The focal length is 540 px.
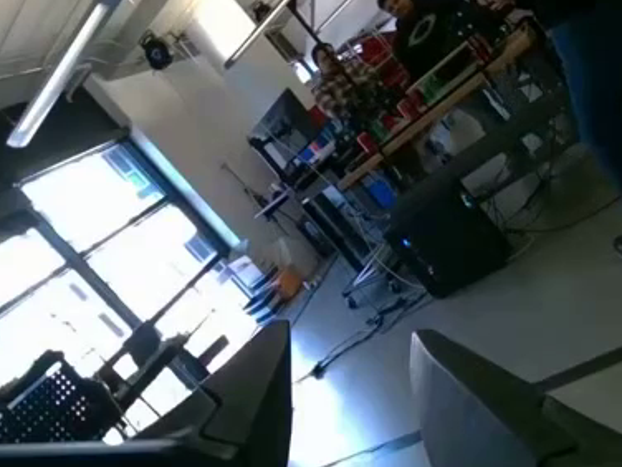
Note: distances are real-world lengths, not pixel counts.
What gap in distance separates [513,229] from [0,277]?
326.1cm

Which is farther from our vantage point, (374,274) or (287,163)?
(374,274)

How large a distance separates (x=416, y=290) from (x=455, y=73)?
1.406 meters

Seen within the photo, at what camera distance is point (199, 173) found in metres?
4.607

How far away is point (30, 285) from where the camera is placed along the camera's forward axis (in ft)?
11.936

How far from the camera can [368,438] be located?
7.369 ft

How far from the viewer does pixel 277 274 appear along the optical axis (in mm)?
4560

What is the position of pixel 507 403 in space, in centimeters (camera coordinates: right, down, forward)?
(2.7, 2.3, 7.2)

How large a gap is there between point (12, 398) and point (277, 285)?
253.1 centimetres

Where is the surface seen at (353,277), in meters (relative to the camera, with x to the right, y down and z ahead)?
(0.313, 0.330, 4.002)

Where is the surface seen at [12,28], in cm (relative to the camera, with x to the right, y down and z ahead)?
(-189.5, -129.3, 344.1)

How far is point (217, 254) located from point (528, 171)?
2.656 m

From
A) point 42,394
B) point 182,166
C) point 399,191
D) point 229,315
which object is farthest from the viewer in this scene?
point 182,166

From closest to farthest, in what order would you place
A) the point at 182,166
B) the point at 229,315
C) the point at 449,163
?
the point at 449,163
the point at 229,315
the point at 182,166

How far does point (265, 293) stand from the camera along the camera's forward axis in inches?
175.43

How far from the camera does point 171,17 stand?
4525mm

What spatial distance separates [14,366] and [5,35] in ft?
6.924

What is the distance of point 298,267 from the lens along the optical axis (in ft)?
15.197

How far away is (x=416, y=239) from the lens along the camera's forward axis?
109.21 inches

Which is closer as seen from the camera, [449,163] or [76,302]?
[449,163]

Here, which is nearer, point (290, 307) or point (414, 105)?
point (414, 105)

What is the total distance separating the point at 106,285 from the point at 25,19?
72.24 inches

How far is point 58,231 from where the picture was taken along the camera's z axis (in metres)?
3.954
